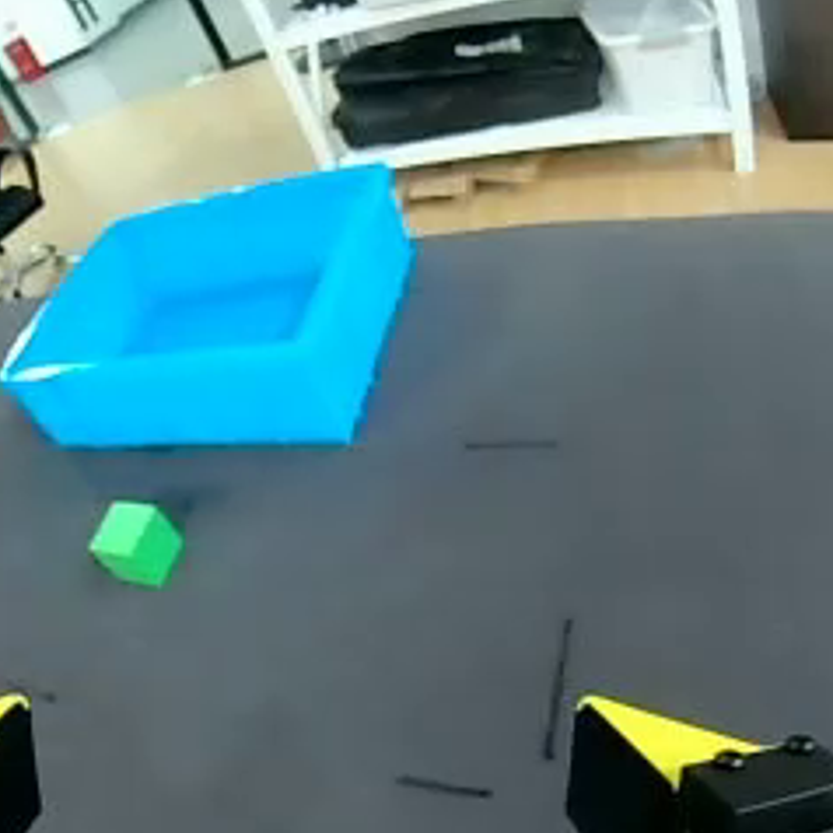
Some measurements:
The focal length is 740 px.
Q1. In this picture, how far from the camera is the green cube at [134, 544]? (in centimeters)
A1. I'd say 35.8 cm.

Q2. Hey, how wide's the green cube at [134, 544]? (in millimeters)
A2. 46 mm wide.

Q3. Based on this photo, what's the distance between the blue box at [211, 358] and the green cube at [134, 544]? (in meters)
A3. It comes to 0.099 m.

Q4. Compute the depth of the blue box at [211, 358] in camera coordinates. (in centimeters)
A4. 35.8 cm or so.

